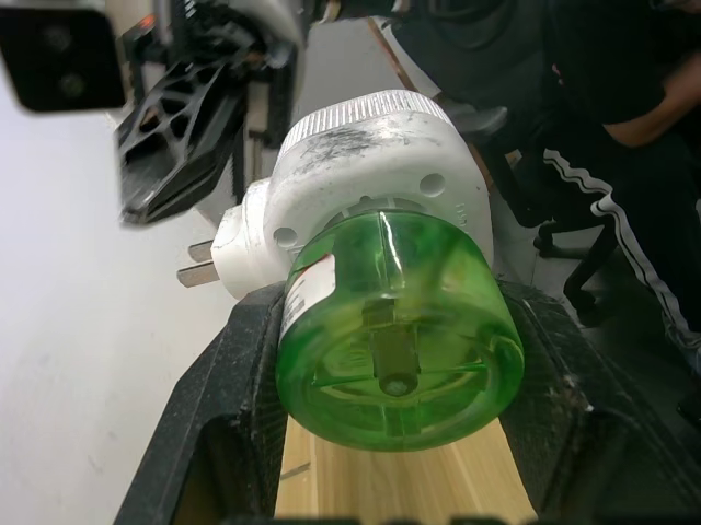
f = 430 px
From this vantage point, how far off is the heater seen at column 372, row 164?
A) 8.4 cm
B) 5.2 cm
A
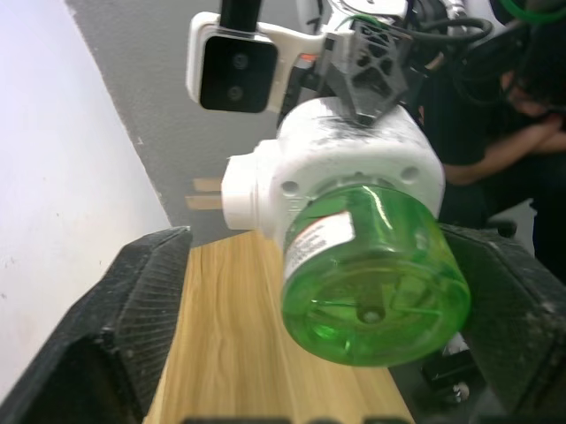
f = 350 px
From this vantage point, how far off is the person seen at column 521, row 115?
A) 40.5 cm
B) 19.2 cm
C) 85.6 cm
C
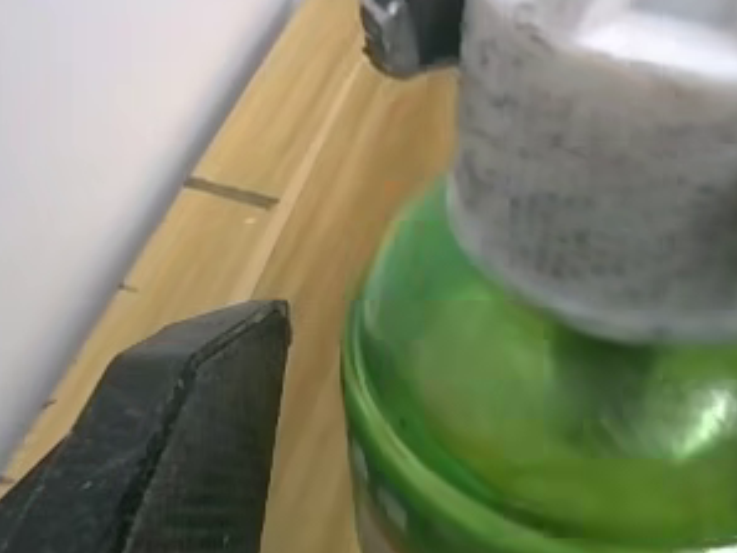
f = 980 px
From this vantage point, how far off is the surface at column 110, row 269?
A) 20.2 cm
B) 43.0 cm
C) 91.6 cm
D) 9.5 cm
B
